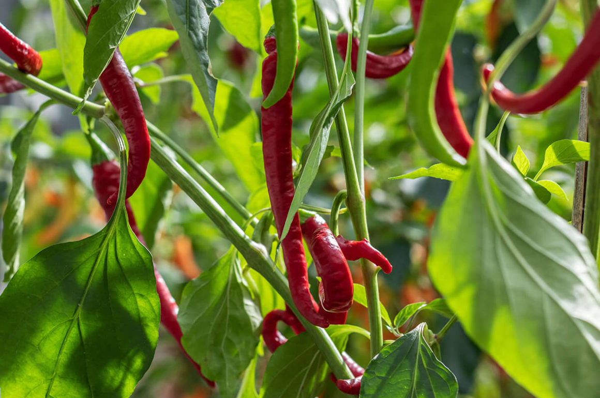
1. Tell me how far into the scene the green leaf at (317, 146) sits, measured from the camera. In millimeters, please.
415 millimeters
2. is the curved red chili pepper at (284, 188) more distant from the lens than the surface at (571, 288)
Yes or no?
yes
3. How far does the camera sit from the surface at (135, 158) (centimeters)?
46.0 centimeters
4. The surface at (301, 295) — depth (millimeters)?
454 millimeters
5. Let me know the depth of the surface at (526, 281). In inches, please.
13.5 inches
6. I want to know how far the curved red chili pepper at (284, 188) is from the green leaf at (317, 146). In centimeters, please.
5.2 centimeters
